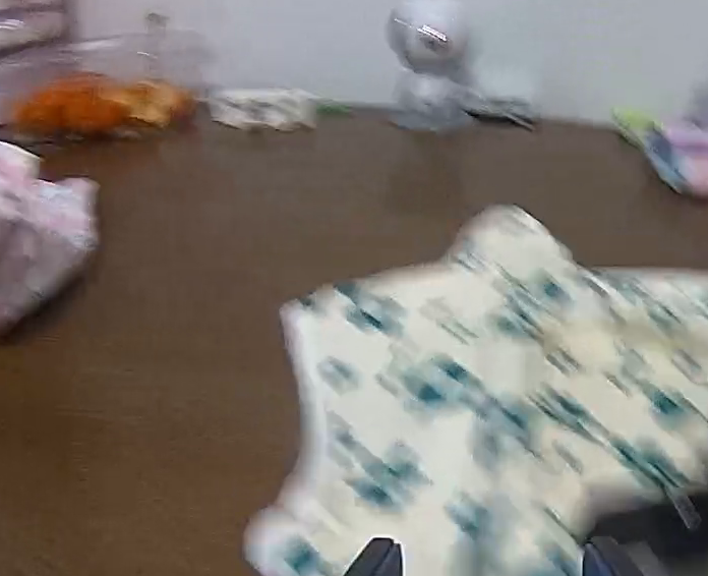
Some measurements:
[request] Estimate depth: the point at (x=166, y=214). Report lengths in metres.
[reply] 0.536 metres
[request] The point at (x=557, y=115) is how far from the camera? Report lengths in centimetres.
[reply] 79.9 centimetres
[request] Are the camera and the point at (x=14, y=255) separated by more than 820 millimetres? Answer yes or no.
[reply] No
